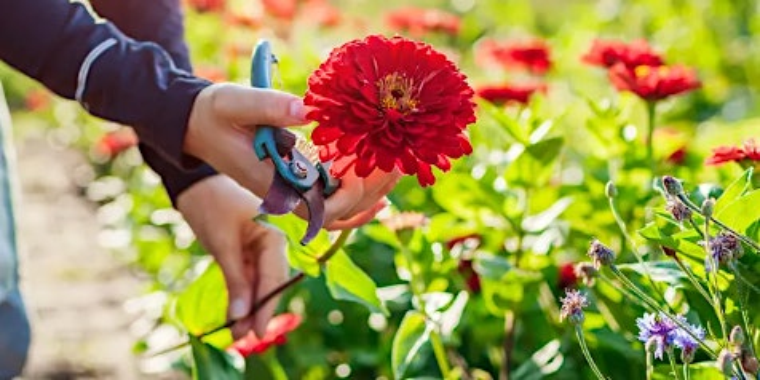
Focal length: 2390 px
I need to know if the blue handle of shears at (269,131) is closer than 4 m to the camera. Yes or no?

yes

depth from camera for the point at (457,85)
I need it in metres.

1.63 m

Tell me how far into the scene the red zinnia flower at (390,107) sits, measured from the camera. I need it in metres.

1.61 m

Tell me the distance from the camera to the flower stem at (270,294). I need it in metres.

2.02 m

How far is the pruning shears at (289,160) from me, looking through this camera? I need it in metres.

1.71 m

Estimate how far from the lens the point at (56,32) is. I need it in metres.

1.83 m

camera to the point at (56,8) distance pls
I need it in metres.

1.82 m

